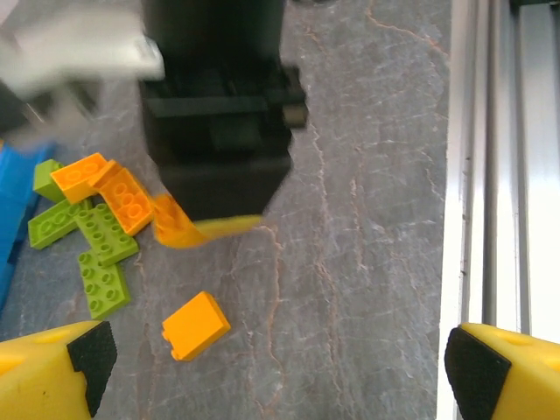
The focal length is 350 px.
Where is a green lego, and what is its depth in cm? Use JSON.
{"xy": [106, 288], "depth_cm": 28.4}
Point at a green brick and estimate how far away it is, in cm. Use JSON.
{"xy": [55, 222], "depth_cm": 32.9}
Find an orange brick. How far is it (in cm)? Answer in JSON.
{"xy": [199, 323], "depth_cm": 24.3}
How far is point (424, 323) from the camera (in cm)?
22.0
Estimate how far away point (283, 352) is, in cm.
23.5
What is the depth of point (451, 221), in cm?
24.4
